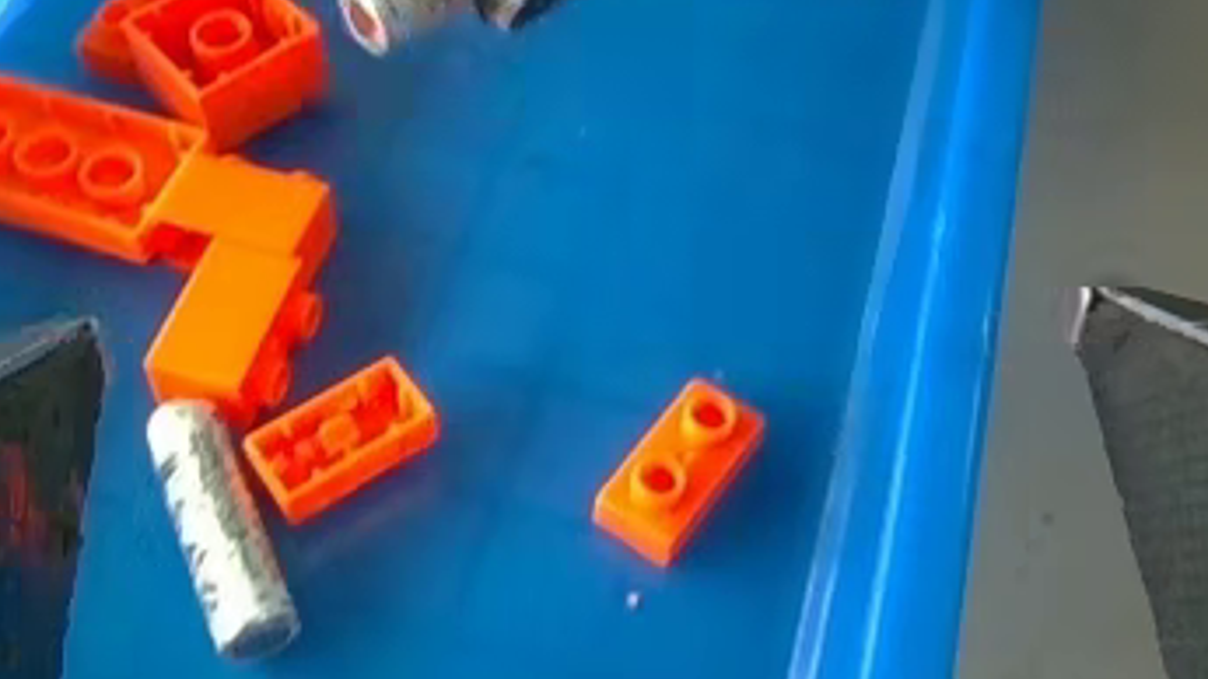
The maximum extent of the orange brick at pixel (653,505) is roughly 3.0 centimetres.
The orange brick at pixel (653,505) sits 22.4 centimetres from the camera.
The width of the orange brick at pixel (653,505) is 1.5 centimetres.
